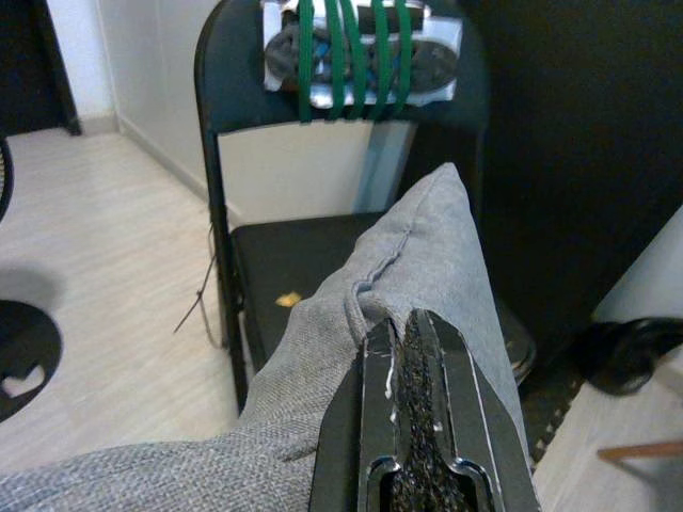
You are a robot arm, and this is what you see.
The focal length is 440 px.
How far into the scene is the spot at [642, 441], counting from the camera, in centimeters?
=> 100.6 cm.
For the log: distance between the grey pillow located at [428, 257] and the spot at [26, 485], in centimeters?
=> 13.8 cm.
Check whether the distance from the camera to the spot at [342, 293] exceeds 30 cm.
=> Nope.
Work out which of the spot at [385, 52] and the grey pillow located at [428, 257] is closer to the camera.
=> The grey pillow located at [428, 257].
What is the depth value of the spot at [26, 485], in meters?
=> 0.074 m.
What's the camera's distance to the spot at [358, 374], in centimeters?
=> 8.5 cm.
